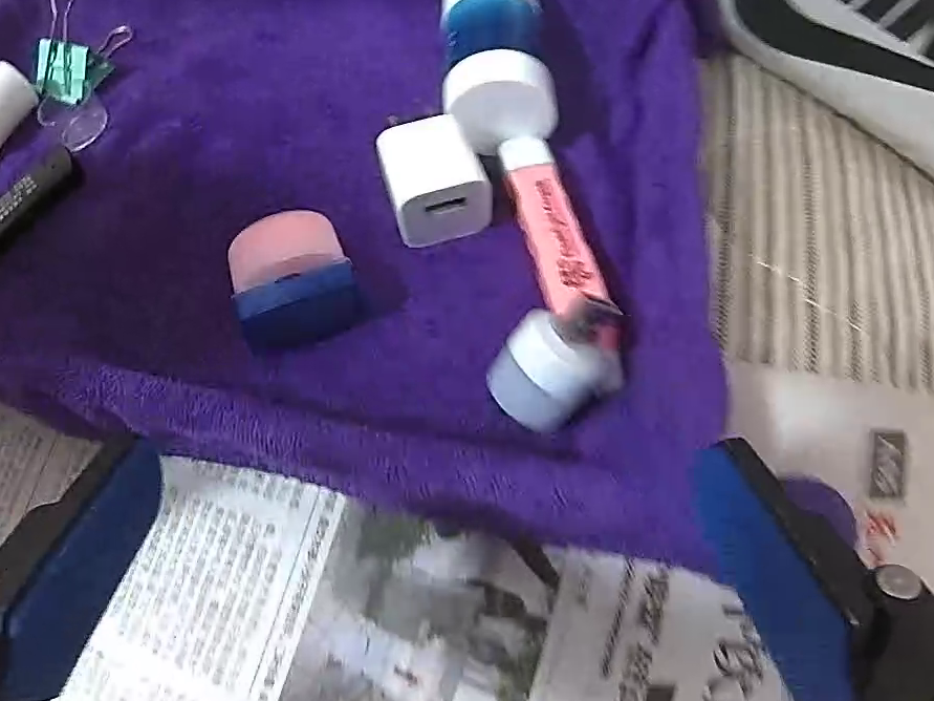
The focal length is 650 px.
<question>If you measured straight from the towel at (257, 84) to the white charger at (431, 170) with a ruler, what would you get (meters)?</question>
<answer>0.106</answer>
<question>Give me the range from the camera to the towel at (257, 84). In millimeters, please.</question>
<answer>248</answer>
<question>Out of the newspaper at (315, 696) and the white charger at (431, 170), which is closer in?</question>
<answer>newspaper</answer>
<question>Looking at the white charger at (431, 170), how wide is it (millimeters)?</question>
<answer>28</answer>
